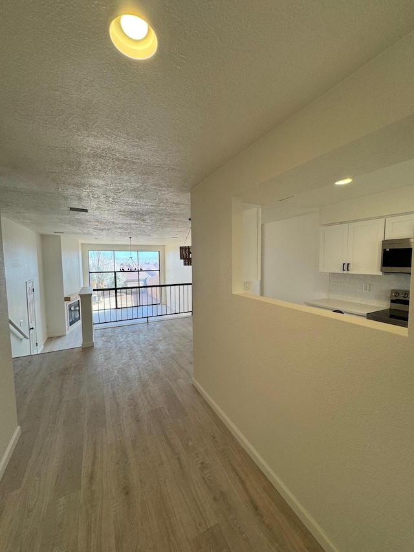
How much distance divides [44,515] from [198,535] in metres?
1.00

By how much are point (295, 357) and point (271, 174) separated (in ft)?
4.02

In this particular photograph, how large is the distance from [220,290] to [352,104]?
1.59 m

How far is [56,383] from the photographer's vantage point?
2936mm

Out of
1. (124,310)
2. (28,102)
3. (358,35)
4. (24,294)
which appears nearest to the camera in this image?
(358,35)

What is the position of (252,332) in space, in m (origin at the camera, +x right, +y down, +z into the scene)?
(0.37, 0.46, 1.75)

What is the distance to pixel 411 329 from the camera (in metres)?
0.87

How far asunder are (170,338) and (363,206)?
13.3 feet

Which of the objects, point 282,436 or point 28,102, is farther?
point 282,436

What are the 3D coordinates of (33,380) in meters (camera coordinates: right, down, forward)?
(-2.42, 1.45, 3.00)

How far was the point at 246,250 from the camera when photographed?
7.34 ft

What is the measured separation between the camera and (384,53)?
2.89ft

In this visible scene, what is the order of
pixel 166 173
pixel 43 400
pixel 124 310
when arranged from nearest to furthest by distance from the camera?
pixel 166 173
pixel 43 400
pixel 124 310

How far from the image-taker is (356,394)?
107cm

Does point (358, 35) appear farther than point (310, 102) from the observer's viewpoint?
No

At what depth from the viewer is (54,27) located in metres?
0.77

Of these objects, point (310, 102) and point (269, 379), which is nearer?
point (310, 102)

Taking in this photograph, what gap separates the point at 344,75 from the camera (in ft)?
3.27

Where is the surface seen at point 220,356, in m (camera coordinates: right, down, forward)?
(0.14, 0.83, 2.24)

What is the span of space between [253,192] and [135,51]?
1.18 metres

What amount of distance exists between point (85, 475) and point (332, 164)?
2766 millimetres

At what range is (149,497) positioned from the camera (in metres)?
1.49

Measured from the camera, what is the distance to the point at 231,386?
2061mm
